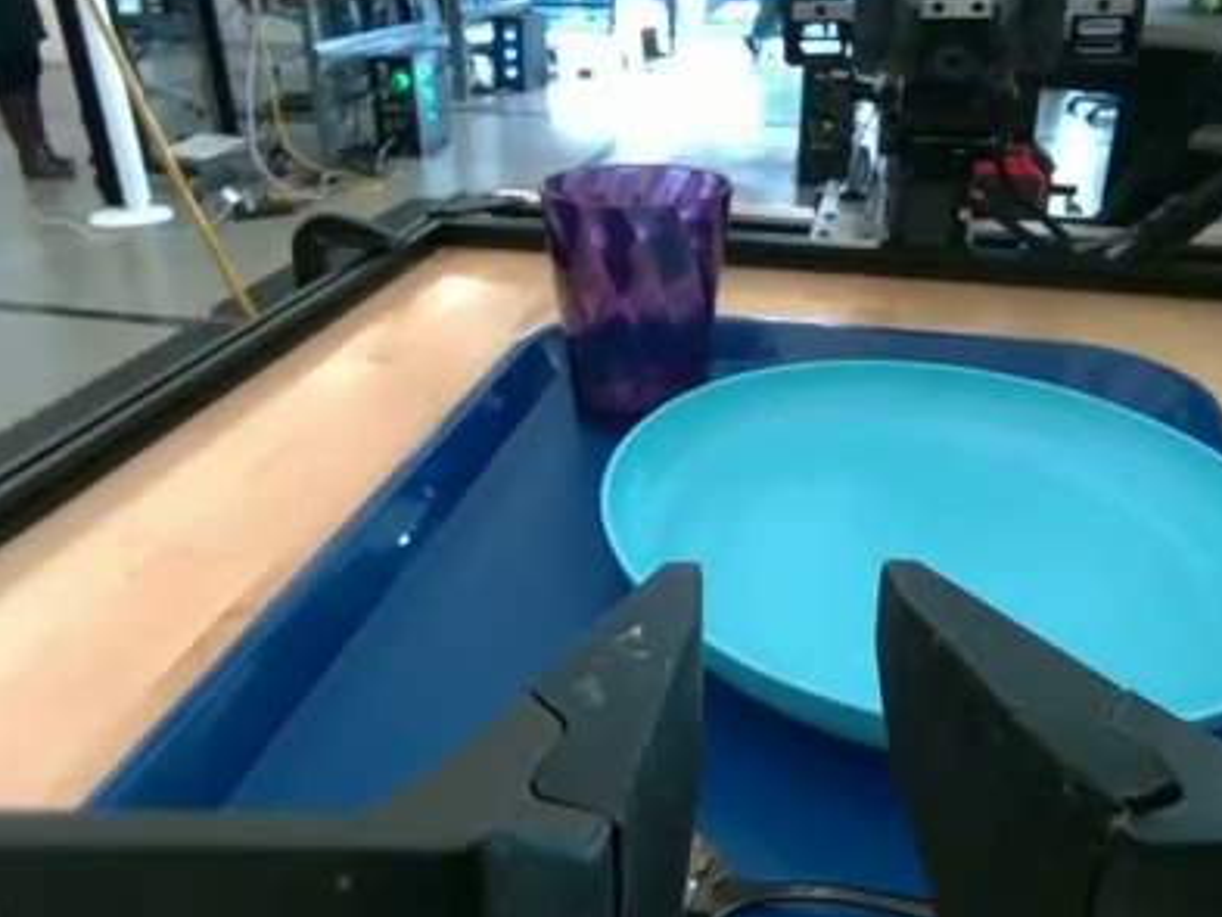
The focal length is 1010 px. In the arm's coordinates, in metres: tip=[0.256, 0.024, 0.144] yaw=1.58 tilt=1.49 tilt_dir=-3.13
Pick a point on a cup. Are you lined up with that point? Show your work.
Cup: pixel (638, 219)
Spot straight below the gripper: below the picture
Gap right in the picture ≈ -0.038 m
Gap up in the picture ≈ 0.340 m
Picture right, in the arm's axes = (cos(yaw), sin(yaw)) = (cos(1.58), sin(1.58)) = (-0.009, 1.000)
Picture up, in the arm's axes = (-sin(yaw), cos(yaw)) = (-1.000, -0.009)
Move = gap right * picture right + gap up * picture up = -0.038 * (-0.009, 1.000) + 0.340 * (-1.000, -0.009) = (-0.340, -0.041) m
Target = tip + move = (0.256, 0.024) + (-0.340, -0.041) = (-0.084, -0.017) m
Length of the move = sqrt((-0.340)^2 + (-0.041)^2) = 0.342 m
Lined up (within 0.02 m)? 0.342 >= 0.02, so no
